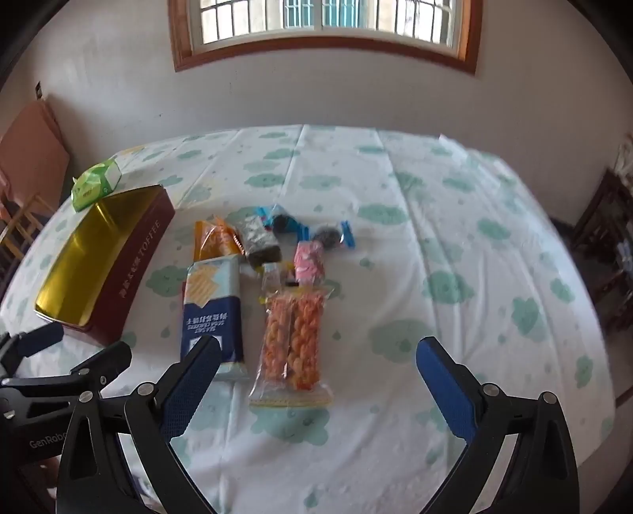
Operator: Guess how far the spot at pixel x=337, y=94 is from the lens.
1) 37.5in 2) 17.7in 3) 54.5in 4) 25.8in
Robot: 1
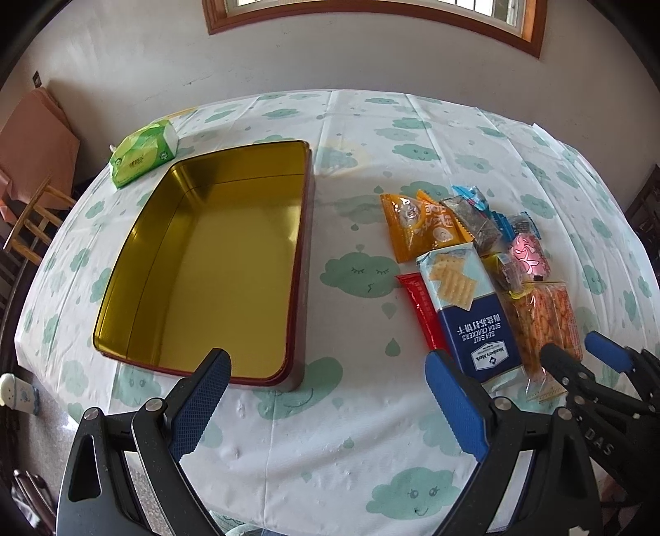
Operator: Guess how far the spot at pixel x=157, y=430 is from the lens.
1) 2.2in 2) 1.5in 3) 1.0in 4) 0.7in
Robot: 1
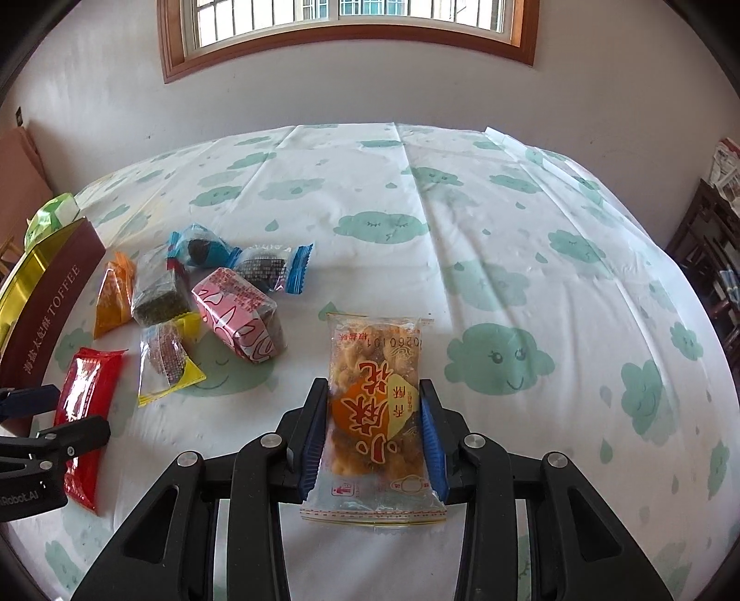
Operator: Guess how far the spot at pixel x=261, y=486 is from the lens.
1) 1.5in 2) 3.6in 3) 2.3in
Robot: 3
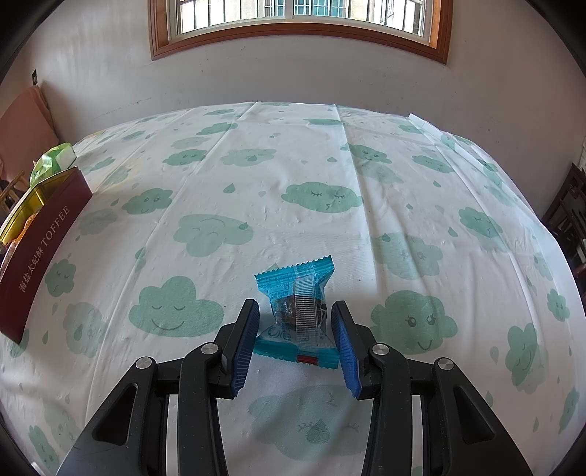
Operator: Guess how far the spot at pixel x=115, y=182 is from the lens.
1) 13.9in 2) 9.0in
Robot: 2
